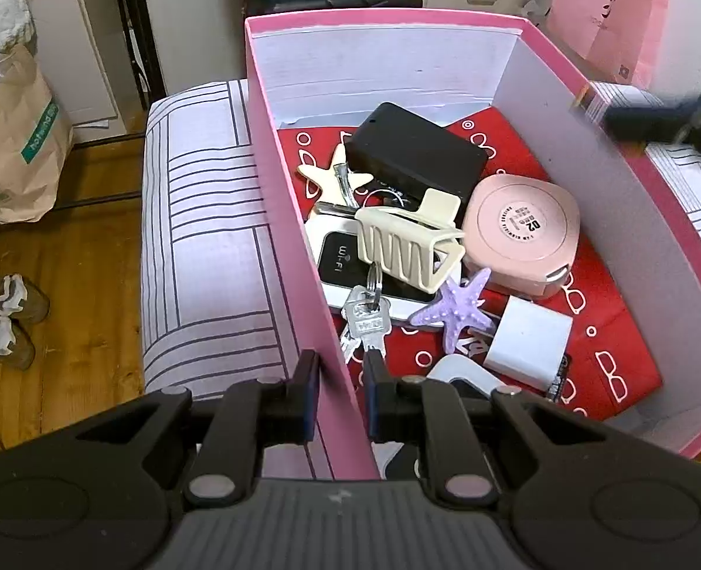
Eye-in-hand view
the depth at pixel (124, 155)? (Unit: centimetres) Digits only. 104.3
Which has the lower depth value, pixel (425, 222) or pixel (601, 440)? pixel (601, 440)
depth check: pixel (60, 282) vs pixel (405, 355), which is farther pixel (60, 282)
